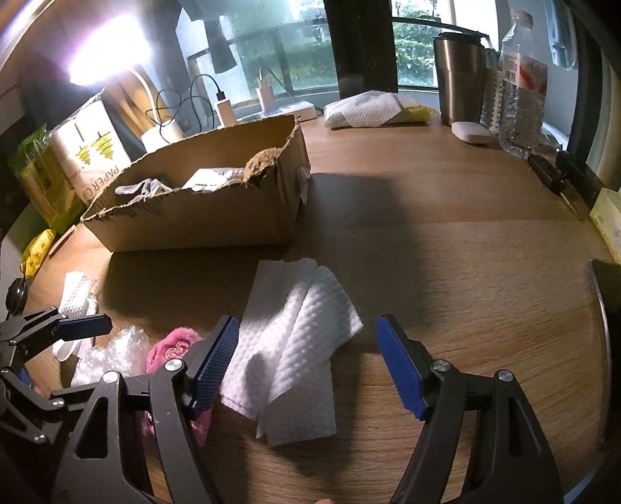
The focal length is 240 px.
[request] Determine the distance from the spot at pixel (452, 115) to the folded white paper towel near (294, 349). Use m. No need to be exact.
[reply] 0.40 metres
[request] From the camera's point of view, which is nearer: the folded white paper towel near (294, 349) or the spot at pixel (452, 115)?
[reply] the folded white paper towel near (294, 349)
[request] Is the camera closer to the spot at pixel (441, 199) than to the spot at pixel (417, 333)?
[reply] no
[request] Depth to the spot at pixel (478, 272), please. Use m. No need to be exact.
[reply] 0.14 metres
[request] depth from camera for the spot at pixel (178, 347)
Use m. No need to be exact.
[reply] 0.11 metres
